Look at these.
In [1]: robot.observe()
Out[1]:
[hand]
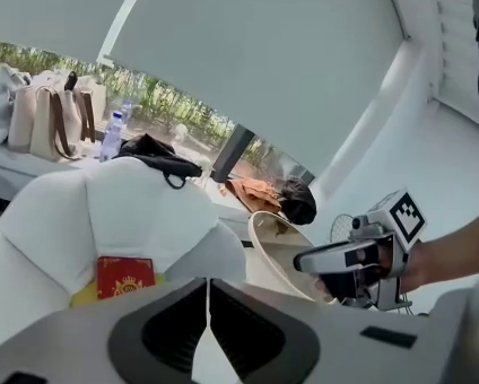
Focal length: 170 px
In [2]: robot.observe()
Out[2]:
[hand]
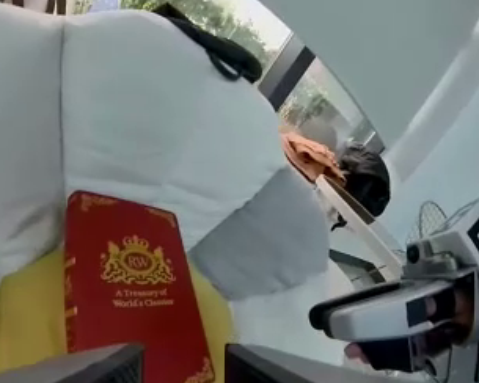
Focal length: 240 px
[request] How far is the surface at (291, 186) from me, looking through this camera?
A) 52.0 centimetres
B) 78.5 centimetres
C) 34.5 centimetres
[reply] A
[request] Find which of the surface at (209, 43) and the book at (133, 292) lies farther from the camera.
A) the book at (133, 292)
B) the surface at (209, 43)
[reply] B
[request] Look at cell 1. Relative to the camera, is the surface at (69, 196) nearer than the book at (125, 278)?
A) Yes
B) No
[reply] A
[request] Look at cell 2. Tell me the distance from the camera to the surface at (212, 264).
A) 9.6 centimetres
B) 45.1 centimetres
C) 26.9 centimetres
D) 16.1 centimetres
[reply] B
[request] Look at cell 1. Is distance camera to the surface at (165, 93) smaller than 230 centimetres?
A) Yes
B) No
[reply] A
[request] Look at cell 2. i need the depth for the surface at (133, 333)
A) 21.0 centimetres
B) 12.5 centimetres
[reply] A
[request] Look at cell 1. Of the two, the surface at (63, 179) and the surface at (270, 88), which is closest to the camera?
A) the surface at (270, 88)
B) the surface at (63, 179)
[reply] B
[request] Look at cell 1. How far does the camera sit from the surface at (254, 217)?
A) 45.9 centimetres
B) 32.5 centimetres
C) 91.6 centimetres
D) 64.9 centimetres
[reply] C
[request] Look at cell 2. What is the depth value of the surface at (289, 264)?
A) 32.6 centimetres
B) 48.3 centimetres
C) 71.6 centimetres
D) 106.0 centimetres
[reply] B
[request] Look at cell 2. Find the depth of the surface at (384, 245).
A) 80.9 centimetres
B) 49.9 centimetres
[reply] B
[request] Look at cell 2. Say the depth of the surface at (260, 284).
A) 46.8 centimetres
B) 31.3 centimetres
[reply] A
